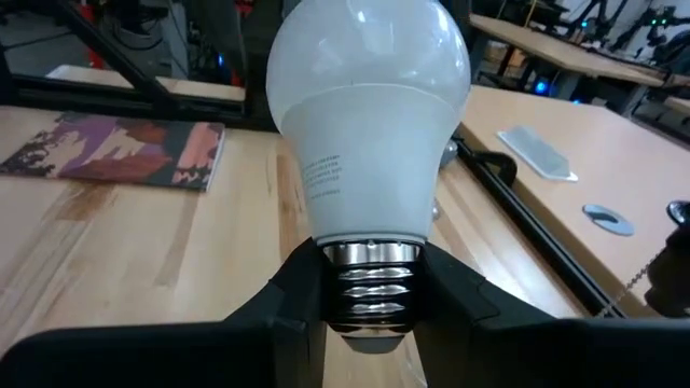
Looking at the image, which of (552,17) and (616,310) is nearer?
(616,310)

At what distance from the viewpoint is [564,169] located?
626 mm

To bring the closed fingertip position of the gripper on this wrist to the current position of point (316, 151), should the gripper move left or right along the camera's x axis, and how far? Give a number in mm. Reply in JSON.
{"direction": "left", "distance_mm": 18}

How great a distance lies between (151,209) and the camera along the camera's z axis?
1.203ft

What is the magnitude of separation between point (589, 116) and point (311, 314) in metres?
1.238

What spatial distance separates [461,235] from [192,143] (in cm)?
36.7

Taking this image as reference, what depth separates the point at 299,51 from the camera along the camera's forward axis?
0.306ft

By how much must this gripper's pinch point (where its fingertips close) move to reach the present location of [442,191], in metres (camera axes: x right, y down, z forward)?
(0.134, -0.020, 0.413)

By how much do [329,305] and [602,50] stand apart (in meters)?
3.212

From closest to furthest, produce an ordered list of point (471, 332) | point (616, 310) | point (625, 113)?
1. point (471, 332)
2. point (616, 310)
3. point (625, 113)

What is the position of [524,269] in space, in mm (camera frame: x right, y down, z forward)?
(212, 91, 416)

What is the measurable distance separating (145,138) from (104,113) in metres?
0.097

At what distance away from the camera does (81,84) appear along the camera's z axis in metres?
0.519

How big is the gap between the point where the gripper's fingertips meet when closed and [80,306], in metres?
0.272

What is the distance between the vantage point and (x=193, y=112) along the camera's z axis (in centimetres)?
51.4

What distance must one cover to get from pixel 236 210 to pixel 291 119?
313 millimetres

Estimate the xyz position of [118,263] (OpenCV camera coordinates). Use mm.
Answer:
(-196, 62, 305)

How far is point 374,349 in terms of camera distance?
0.090 meters

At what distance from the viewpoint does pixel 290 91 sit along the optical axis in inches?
3.84

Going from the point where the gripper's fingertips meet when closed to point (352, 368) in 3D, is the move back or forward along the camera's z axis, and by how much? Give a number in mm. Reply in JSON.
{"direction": "forward", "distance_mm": 163}

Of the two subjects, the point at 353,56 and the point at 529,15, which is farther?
the point at 529,15

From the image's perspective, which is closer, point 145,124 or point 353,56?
point 353,56

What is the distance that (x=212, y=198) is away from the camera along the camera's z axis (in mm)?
400

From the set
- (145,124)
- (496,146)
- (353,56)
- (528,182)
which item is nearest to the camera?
(353,56)

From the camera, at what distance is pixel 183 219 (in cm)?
36.5

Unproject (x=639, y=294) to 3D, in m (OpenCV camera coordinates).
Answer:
(0.341, 0.118, 0.407)

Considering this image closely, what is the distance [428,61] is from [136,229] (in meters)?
0.342
